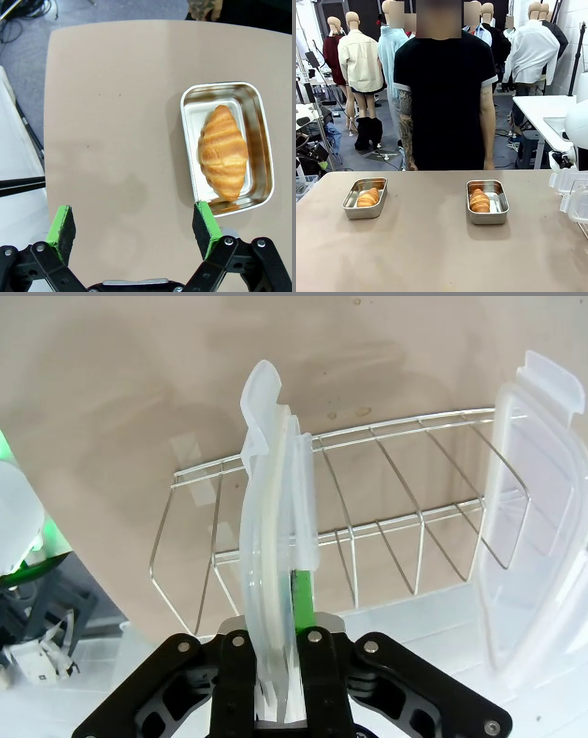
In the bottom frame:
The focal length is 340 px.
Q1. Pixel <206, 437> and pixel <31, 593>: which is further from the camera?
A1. pixel <31, 593>

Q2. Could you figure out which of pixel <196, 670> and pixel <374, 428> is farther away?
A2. pixel <374, 428>

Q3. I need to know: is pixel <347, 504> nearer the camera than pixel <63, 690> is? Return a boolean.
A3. true

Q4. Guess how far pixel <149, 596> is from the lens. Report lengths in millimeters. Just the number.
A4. 330

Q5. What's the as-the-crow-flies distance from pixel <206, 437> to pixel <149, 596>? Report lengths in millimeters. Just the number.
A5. 193

